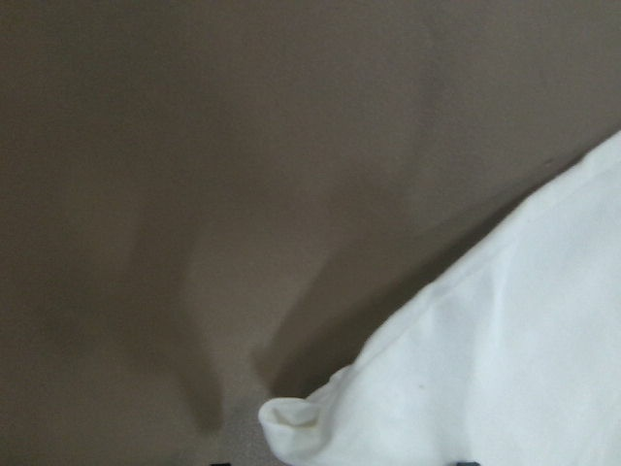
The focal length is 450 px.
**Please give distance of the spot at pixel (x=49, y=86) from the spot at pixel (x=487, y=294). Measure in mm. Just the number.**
149

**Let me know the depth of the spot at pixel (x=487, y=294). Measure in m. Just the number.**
0.151

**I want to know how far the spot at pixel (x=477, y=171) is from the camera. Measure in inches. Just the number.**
6.0

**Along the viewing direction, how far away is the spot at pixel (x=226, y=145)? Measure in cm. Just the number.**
13.8

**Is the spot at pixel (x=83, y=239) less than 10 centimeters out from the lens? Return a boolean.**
False

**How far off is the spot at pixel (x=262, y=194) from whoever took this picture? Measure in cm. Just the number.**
14.3

